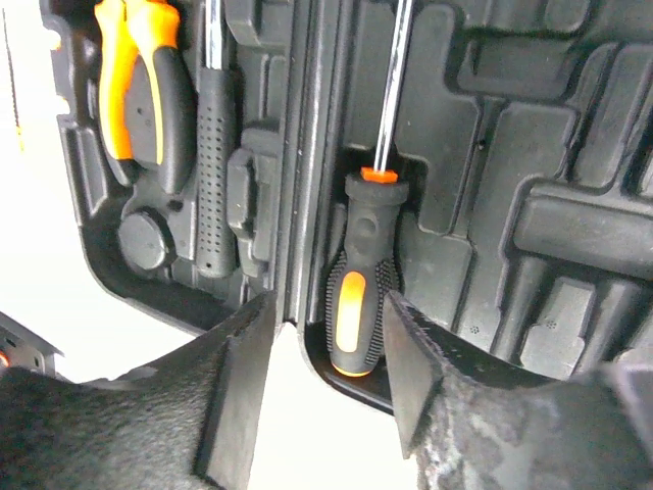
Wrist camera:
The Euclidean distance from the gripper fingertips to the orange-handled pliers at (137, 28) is 15.1 cm.
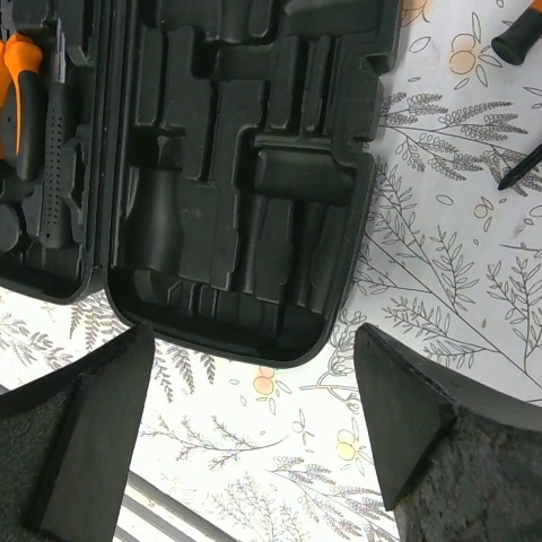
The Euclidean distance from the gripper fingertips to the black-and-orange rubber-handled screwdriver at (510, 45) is 15.6 cm.
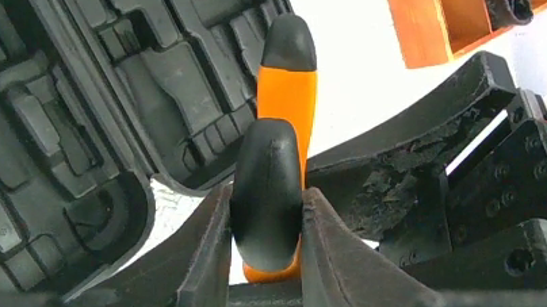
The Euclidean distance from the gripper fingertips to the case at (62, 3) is 17.7 cm.
